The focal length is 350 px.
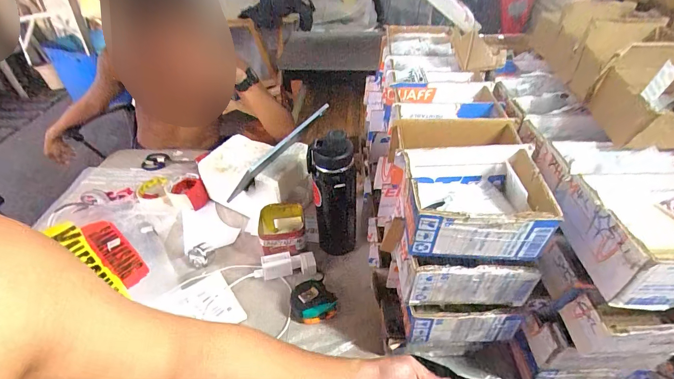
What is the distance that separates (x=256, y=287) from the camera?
69.6 centimetres

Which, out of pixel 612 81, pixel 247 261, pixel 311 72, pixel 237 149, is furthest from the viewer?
pixel 311 72

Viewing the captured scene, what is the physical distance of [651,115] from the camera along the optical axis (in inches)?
16.06

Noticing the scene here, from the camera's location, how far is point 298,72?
1.481 meters

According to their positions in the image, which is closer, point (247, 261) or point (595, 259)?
point (595, 259)

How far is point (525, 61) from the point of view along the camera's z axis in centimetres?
68.8

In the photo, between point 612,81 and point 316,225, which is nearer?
point 612,81

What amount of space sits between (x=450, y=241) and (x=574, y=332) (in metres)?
0.194

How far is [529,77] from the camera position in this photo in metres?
0.607

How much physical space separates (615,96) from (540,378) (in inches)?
16.03

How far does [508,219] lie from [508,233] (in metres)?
0.026

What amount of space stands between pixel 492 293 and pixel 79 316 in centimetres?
43.8

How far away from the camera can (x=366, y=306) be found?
0.667 m

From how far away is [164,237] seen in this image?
2.699 feet

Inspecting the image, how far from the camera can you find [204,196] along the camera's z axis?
88.7 centimetres

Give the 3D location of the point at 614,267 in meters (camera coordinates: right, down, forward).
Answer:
(0.284, 0.080, 0.357)

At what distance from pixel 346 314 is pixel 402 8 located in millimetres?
2330

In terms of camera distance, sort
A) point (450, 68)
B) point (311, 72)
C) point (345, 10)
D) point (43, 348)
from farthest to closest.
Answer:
point (345, 10), point (311, 72), point (450, 68), point (43, 348)

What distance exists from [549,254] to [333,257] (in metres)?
0.427

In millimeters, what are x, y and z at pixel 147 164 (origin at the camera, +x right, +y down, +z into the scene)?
(-564, -75, 1027)

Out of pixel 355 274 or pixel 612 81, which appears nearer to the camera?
pixel 612 81

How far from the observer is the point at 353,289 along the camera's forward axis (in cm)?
69.7

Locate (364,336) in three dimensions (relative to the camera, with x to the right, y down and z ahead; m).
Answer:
(0.048, 0.260, 0.613)
